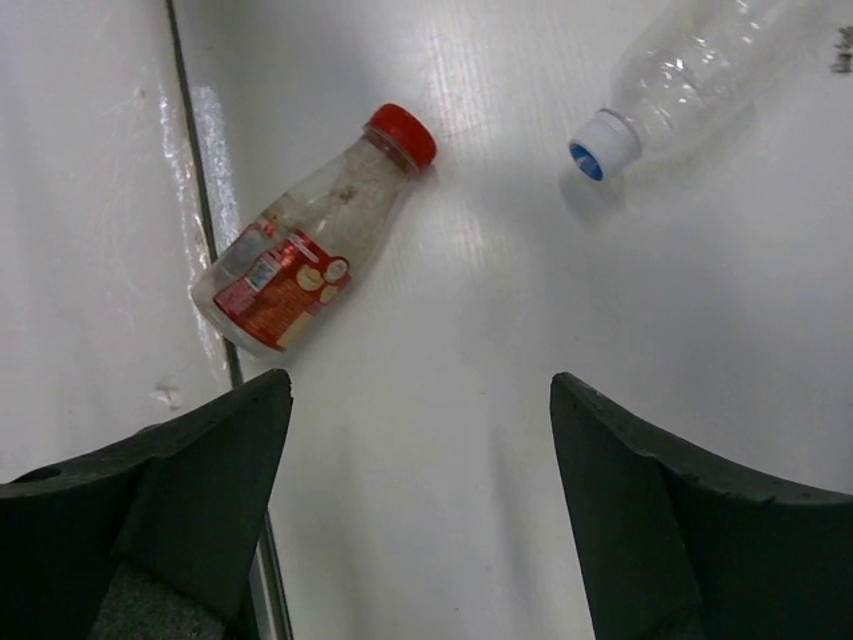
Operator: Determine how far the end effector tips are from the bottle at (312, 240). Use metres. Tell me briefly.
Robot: Approximately 0.14 m.
